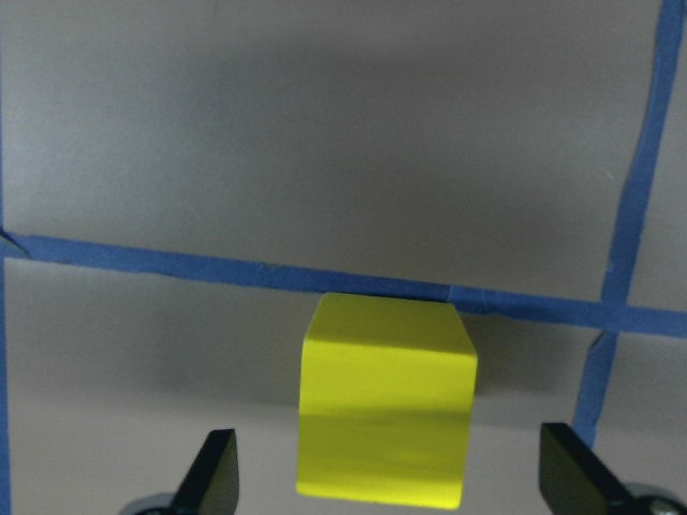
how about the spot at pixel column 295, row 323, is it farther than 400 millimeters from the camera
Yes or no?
No.
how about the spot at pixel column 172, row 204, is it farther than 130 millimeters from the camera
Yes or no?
Yes.
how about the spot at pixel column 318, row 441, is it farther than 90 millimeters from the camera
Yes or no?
Yes.
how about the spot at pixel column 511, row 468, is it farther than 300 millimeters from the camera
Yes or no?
No.
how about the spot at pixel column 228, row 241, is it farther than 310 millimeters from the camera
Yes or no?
No.
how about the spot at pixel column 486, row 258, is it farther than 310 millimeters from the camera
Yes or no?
No.
